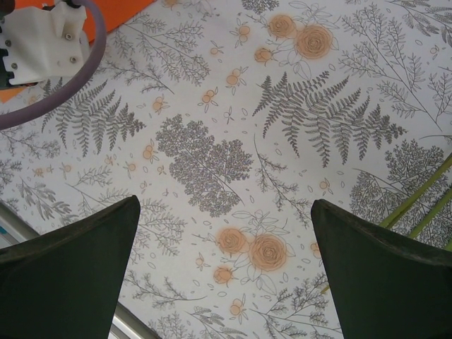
Could you work out how far sideways the hand must move to line up with the orange paper located at x=116, y=10? Answer: Best guess: 5.6 inches to the left.
In the direction the gripper is pointing, how far off is the orange paper located at x=116, y=10? Answer: It's 11.8 inches.
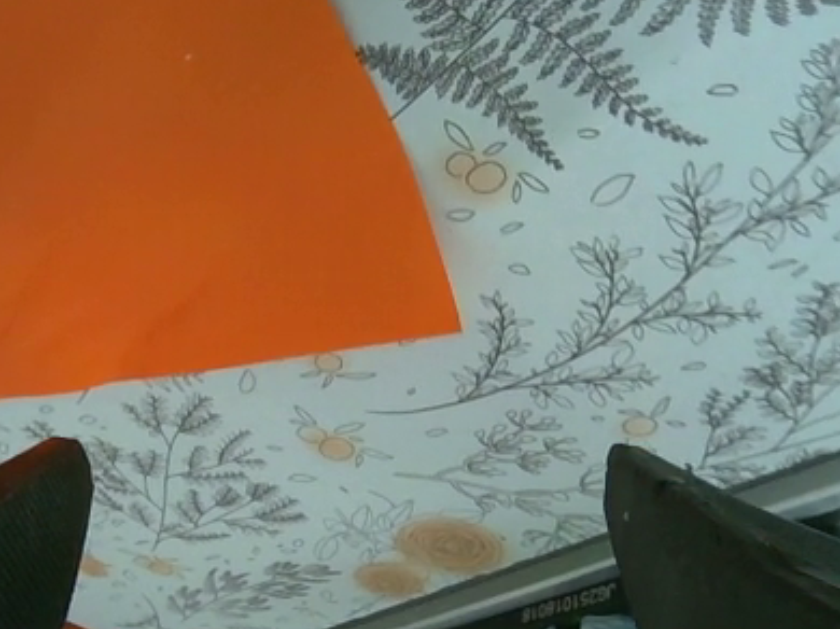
Could you work out how far sideways the hand must move to line up with the orange sheet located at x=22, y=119? Answer: Best guess: 3.0 inches to the left.
In the direction the gripper is pointing, how far off is the orange sheet? Answer: It's 3.3 inches.
